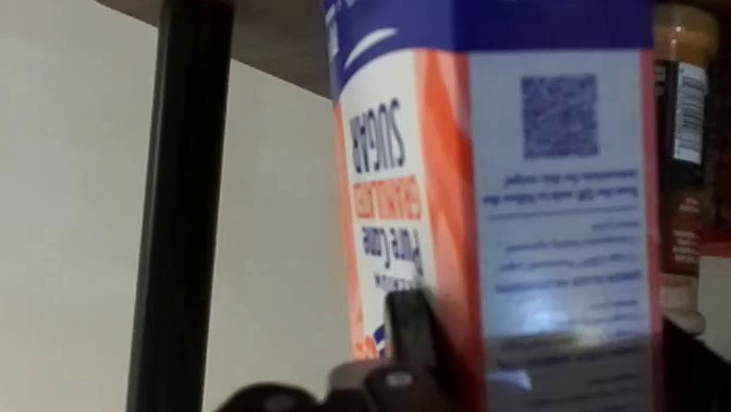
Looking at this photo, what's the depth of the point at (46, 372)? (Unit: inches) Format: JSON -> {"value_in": 37.7}
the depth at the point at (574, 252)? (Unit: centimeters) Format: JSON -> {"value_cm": 13.5}
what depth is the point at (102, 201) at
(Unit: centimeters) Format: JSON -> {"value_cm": 93.7}
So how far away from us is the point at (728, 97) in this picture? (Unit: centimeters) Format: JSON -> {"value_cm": 32.3}
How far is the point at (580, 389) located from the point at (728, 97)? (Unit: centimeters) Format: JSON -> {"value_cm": 22.9}
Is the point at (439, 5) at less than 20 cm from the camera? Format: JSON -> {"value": true}
